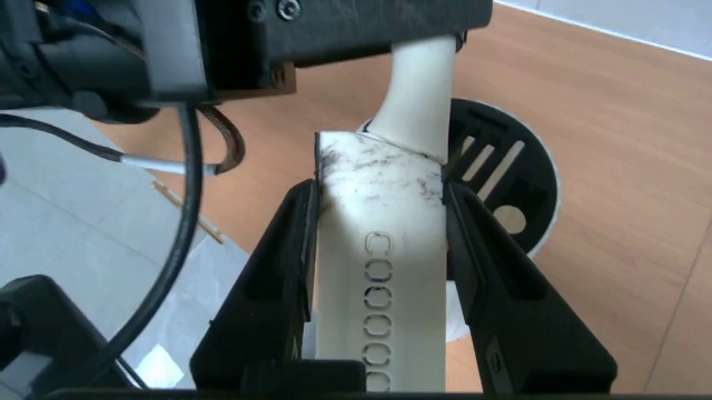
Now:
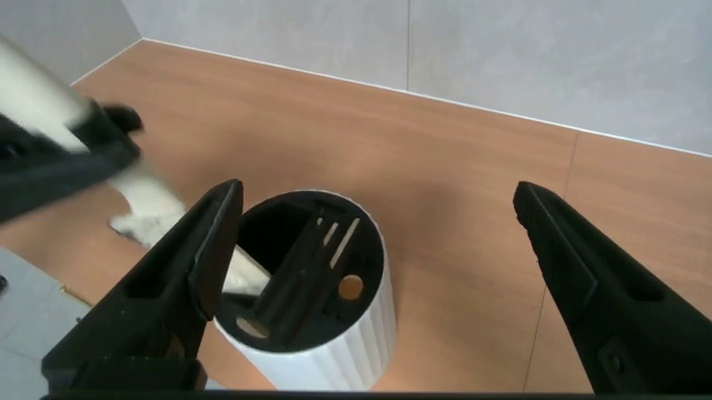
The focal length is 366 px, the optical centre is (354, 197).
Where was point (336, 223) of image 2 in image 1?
[490, 147]
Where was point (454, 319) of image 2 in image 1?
[571, 279]
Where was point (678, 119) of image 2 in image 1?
out of view
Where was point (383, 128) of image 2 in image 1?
[501, 53]
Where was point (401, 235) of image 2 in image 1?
hidden
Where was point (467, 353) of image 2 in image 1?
[583, 319]
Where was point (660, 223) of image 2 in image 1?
out of view
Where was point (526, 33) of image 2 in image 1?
out of view
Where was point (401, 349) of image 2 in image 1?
hidden
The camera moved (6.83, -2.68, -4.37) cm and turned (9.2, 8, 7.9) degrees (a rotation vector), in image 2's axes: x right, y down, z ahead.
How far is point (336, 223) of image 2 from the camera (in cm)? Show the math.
In image 1: (490, 147)
Lens distortion: small
With the camera's turn undone = (490, 147) rotated by (-9.2, -8, -7.9) degrees = (429, 193)
Disparity in x = 429 − 336 = 93 px
Pixels from centre = 429 − 354 = 75 px
Depth = (focal length × move right − pixels from centre × move ahead) / disparity = (366 × 6.83 − 75 × (-4.37)) / 93 = (2499.78 − (-327.75)) / 93 = 2827.53 / 93 = 30.4 cm
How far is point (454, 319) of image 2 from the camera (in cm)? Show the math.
In image 1: (571, 279)
Lens distortion: small
With the camera's turn undone = (571, 279) rotated by (-9.2, -8, -7.9) degrees = (527, 308)
Disparity in x = 527 − 454 = 73 px
Pixels from centre = 527 − 354 = 173 px
Depth = (focal length × move right − pixels from centre × move ahead) / disparity = (366 × 6.83 − 173 × (-4.37)) / 73 = (2499.78 − (-756.01)) / 73 = 3255.79 / 73 = 44.6 cm
